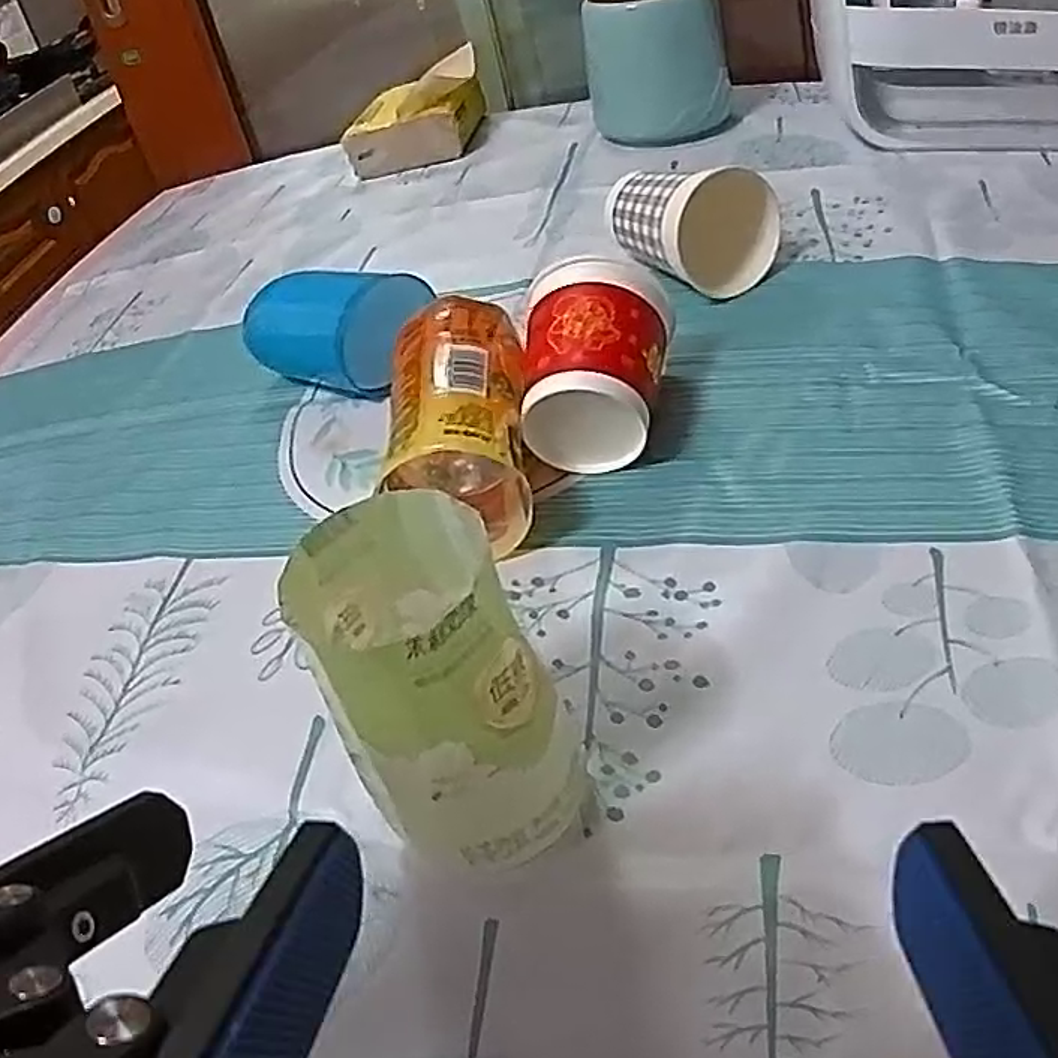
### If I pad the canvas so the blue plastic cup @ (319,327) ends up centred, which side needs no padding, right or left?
right

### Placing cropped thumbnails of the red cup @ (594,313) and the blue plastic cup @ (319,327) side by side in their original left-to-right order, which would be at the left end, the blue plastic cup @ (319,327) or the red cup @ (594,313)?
the blue plastic cup

